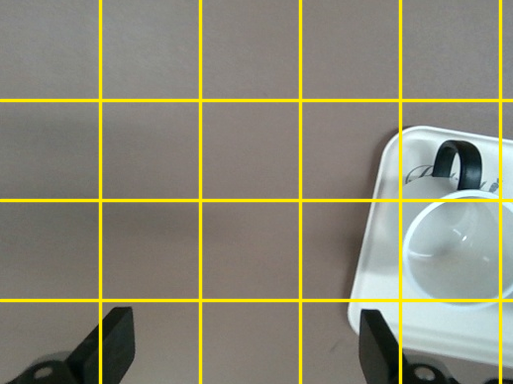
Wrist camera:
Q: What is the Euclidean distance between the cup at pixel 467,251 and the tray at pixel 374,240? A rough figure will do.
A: 86 millimetres
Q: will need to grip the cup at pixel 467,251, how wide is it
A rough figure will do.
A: 88 millimetres
